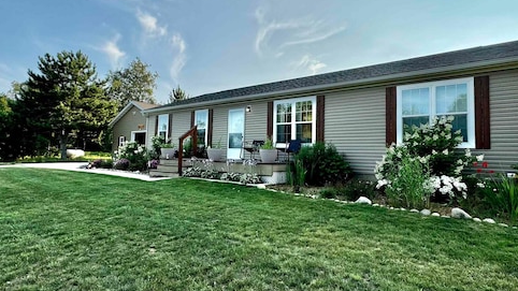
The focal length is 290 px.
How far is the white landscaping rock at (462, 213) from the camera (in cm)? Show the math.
Edges: (450, 215), (471, 216)
Real span ≈ 33.4 cm
Apparent span = √((471 - 450)² + (216 - 215)²) = 21 px
Depth = focal length × real span / apparent span = 290 × 33.4 / 21 = 461.2 cm
